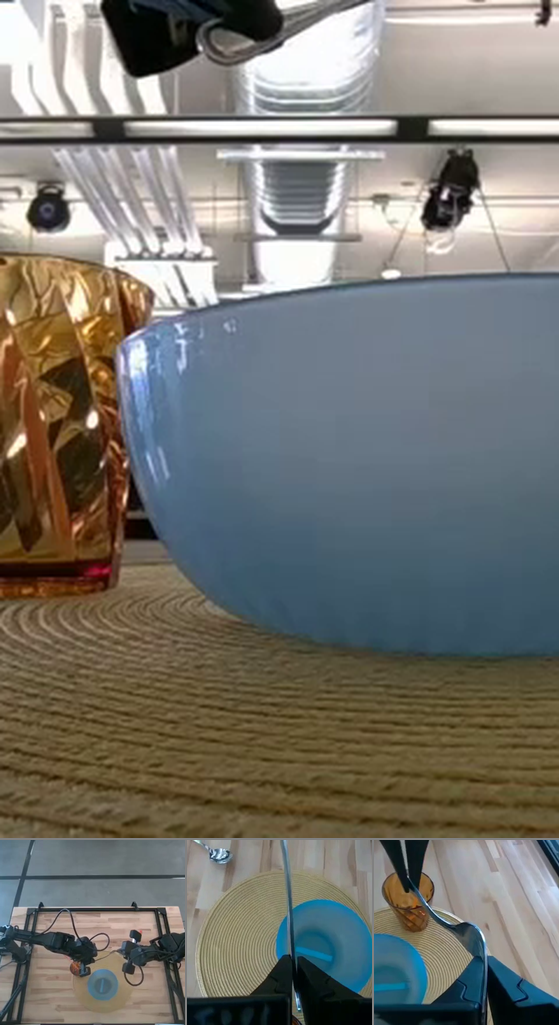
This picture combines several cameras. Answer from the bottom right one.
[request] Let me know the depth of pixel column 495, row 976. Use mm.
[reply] 83 millimeters
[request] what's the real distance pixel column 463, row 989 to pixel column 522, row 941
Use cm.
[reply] 40.0 centimeters
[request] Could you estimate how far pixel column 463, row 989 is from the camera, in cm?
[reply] 6.6 centimeters
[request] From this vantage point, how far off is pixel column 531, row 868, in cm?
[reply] 55.7 centimeters
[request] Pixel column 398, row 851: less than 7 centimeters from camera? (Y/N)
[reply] N
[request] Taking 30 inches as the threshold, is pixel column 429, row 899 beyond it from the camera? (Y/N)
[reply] N
